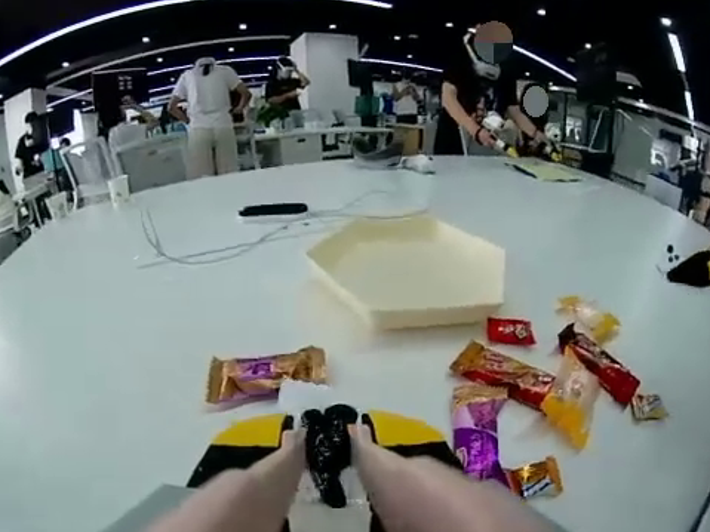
Quick one: depth of the point at (314, 288) (m)? -> Estimated at 0.316 m.
Quick one: depth of the cream hexagonal tray at (405, 268) (m)? -> Estimated at 0.343 m.
Quick one: depth of the point at (226, 49) (m)? -> Estimated at 4.671 m.
Quick one: depth of the point at (257, 223) (m)? -> Estimated at 0.486 m.
